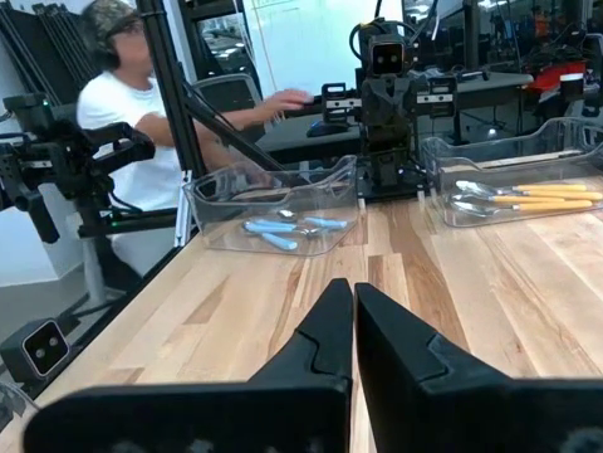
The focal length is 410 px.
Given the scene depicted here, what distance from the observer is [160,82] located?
722 millimetres

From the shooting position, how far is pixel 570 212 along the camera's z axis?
0.552 m

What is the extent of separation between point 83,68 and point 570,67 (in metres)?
3.096

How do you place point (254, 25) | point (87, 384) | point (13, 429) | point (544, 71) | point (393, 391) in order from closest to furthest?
point (393, 391) → point (13, 429) → point (87, 384) → point (544, 71) → point (254, 25)

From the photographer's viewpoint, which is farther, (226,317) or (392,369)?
(226,317)

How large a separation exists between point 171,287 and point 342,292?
1.669 ft

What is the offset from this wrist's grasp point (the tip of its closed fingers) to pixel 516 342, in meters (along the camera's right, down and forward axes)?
(0.169, 0.082, 0.230)

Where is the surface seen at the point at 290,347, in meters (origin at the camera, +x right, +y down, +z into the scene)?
(-0.002, 0.020, 0.068)

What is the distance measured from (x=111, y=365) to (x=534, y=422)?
456 mm

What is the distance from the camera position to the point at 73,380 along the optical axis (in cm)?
40.6

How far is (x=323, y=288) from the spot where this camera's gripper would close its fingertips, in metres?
0.383

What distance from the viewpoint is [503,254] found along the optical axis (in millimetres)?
480

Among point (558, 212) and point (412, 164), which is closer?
point (558, 212)

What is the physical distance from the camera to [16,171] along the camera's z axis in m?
0.704

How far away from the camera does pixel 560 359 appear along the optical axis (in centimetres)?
31.1

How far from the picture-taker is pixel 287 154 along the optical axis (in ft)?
3.809

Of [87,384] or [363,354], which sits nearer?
[363,354]

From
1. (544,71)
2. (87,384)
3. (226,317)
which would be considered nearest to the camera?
(87,384)

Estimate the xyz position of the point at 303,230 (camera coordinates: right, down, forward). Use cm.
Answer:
(0.4, 0.7, 65.8)

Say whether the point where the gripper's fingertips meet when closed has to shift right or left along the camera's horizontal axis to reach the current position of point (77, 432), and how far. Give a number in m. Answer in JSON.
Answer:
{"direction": "left", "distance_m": 0.036}

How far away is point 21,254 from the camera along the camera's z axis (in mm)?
2875

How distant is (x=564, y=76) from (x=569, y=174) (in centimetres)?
198.2

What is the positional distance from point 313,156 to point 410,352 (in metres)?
1.111

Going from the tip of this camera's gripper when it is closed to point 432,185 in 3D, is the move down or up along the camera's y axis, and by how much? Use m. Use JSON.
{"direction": "up", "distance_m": 0.088}

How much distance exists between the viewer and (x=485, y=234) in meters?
0.538

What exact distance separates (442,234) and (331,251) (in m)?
0.160

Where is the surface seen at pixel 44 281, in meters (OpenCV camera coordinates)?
(-1.826, 0.390, 2.966)
